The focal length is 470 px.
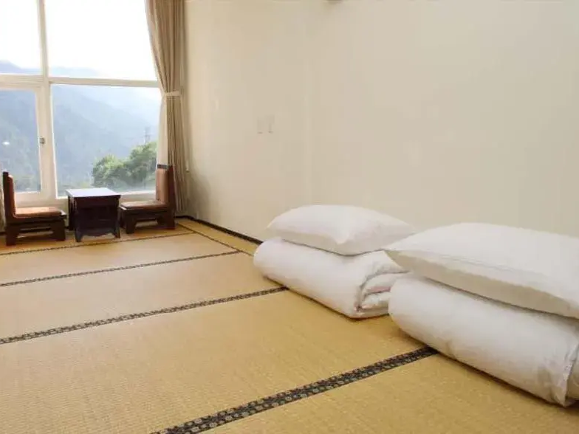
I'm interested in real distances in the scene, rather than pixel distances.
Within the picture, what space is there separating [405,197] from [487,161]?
1.74ft

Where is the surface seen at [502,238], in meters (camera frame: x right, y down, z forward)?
(0.76, 0.08, 1.80)

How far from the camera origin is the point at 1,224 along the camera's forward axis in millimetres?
4354

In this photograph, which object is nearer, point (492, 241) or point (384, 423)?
point (384, 423)

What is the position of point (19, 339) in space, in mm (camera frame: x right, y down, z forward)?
(-1154, 526, 1912)

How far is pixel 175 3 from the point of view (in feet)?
16.7

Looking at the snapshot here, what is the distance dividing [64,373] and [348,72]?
2.35 m

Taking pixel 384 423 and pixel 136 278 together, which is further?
pixel 136 278

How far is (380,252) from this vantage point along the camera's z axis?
241 cm

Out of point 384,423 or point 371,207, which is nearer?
point 384,423

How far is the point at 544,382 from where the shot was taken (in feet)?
4.95

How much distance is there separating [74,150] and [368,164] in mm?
3509

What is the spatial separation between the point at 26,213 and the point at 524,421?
3.95 meters

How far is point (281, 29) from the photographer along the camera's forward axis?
3.58 metres

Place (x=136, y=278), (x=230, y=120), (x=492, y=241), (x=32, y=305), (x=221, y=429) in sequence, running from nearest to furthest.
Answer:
(x=221, y=429) → (x=492, y=241) → (x=32, y=305) → (x=136, y=278) → (x=230, y=120)

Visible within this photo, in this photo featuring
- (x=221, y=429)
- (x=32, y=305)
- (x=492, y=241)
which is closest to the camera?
(x=221, y=429)

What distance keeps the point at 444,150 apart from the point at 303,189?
4.00ft

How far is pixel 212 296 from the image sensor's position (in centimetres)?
255

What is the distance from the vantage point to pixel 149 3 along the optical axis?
493 centimetres

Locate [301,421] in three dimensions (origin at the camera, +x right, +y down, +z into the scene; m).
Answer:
(0.03, 0.60, 1.41)

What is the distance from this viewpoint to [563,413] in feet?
4.97

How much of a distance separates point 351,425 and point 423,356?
0.60 meters

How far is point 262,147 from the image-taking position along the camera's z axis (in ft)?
12.8
